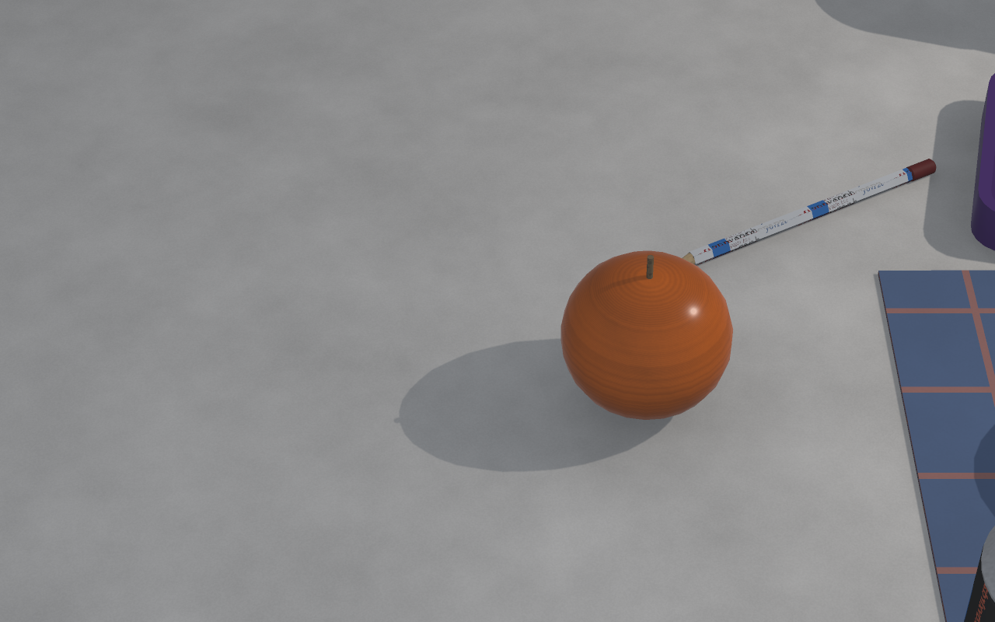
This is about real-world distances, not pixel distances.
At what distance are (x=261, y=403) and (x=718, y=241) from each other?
0.210 meters

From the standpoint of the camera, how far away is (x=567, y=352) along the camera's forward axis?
0.715 meters

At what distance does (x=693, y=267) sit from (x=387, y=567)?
16.4 cm

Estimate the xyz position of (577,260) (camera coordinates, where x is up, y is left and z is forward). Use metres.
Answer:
(0.022, -0.035, 0.801)

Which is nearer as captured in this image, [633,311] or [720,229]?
[633,311]

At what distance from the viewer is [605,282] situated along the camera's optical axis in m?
0.705

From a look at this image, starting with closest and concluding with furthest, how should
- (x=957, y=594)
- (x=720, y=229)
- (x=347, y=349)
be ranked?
(x=957, y=594)
(x=347, y=349)
(x=720, y=229)

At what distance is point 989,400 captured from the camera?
2.409 ft

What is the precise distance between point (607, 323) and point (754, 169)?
7.12 inches

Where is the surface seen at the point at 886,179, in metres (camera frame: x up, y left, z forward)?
(0.059, -0.174, 0.827)

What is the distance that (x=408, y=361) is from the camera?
2.490 ft

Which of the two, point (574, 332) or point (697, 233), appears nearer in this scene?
point (574, 332)

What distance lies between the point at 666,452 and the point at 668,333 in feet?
0.180

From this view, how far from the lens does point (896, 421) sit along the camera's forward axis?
72.9 cm

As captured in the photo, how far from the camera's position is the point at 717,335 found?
70.2 cm

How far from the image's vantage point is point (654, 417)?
0.715 metres

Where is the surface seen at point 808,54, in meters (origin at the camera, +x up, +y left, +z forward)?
(0.126, -0.153, 0.908)

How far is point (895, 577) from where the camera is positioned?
26.53 inches

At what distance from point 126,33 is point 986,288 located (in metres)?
0.441

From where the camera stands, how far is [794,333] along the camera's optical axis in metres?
0.767

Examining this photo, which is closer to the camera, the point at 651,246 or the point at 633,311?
the point at 633,311

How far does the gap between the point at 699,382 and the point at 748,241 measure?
0.120m

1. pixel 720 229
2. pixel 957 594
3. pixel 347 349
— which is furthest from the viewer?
pixel 720 229
